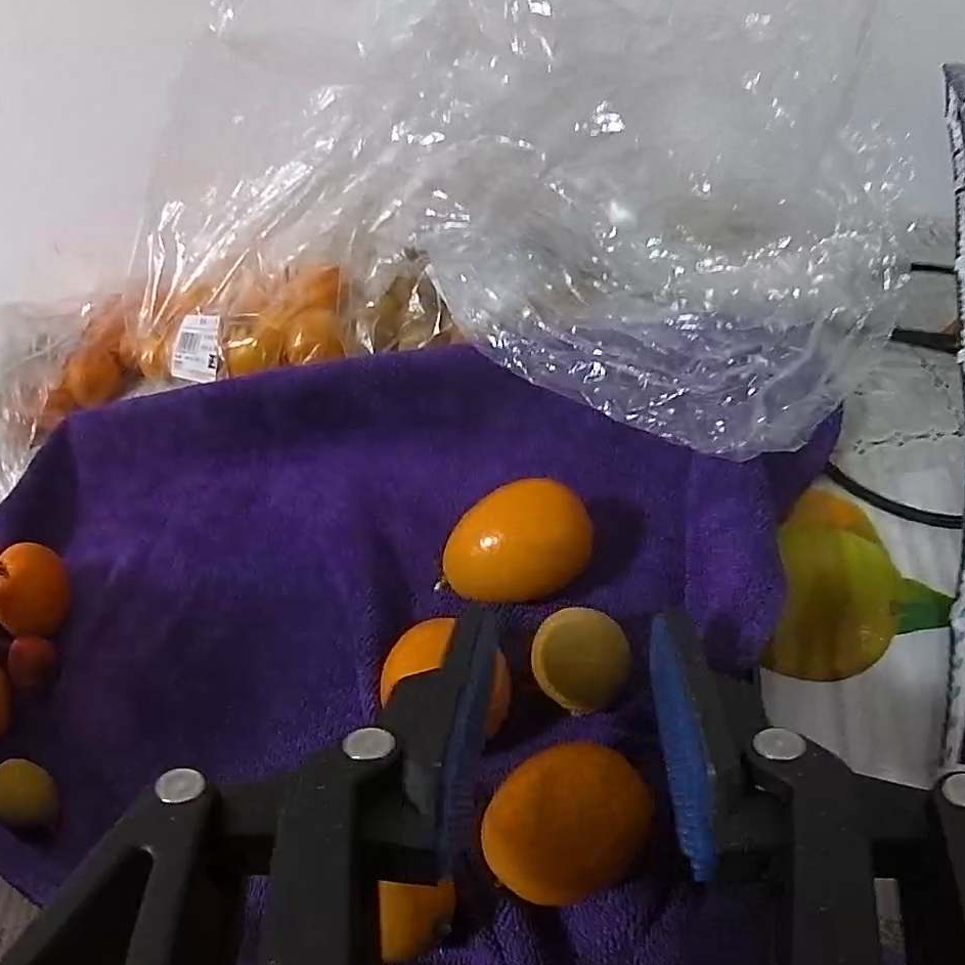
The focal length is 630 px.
Operator: Sliding a ruler held flat across the picture from its top edge downward, which of the orange fruit at pixel x=567, y=823 or the small yellow-brown round fruit at pixel x=582, y=656 does the ruler reach first?
(a) the orange fruit
(b) the small yellow-brown round fruit
Robot: b
Operator: Raising the minimum range of a depth filter until one of the oval kumquat or the orange fruit at pixel x=567, y=823 is dropped, which goes first?
(a) the oval kumquat
(b) the orange fruit
Robot: b
Operator: With focus locked on the orange fruit at pixel x=567, y=823, does the oval kumquat sit behind the focus or in front of the focus?
(a) in front of the focus
(b) behind the focus
Robot: b
